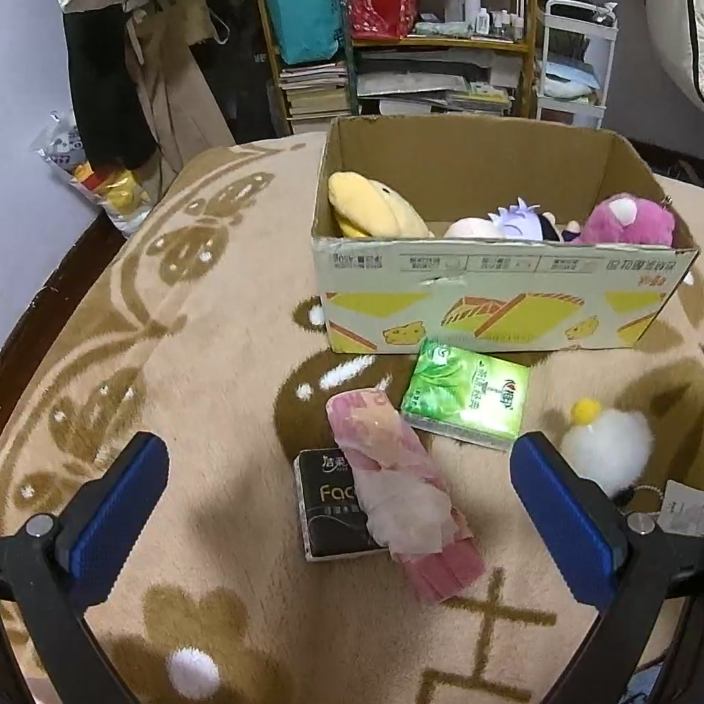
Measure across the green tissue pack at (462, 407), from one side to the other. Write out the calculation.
Actual size ≈ 5.6 cm
Edge pixels: (454, 438), (479, 353)
Apparent size = sqrt((479 - 454)^2 + (438 - 353)^2) = 89 px
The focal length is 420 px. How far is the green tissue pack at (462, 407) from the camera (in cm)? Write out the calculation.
Distance from the camera = focal length * actual size / apparent size = 420 * 5.6 / 89 = 26.4 cm
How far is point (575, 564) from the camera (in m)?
0.068
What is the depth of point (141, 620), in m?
0.188
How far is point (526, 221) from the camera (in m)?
0.282
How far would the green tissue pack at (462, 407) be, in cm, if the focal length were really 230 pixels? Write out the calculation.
Distance from the camera = focal length * actual size / apparent size = 230 * 5.6 / 89 = 14.5 cm
